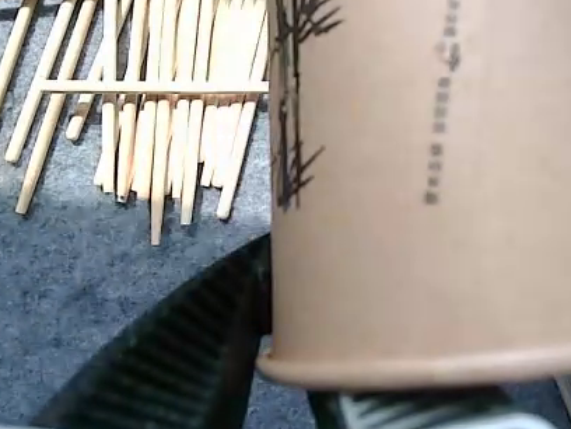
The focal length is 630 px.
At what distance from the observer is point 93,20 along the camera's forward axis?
0.291 m

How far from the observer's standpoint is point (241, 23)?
0.926ft

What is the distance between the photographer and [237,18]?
0.926 ft

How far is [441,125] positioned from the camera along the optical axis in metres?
0.084

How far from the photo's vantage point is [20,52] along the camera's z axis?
29.4 centimetres

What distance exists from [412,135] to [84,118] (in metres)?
0.238

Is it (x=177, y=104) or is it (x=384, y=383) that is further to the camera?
(x=177, y=104)

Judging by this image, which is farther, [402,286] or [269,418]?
[269,418]

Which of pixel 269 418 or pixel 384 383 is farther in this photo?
pixel 269 418

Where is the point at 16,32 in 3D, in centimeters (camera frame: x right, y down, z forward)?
(-12.3, -8.3, 29.1)

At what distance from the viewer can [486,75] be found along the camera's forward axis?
0.084 metres

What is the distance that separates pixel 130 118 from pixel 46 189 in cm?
5.2

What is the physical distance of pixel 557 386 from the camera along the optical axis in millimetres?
265

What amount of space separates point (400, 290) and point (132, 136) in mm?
228

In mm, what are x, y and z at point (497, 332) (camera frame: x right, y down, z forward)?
(26, 15, 78)

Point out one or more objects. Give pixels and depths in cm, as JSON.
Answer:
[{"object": "brown paper cup", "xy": [455, 112], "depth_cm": 8.4}]

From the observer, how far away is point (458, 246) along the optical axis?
0.081 meters

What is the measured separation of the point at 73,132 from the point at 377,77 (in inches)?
9.25
